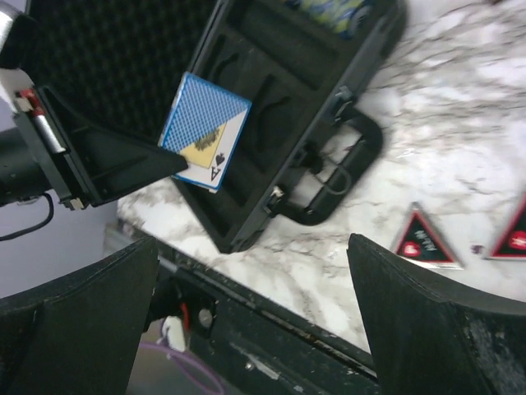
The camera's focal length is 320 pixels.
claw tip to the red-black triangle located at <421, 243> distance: 21.6 cm.
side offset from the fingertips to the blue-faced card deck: Left by 4.6 cm.
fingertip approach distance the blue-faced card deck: 16.3 cm.
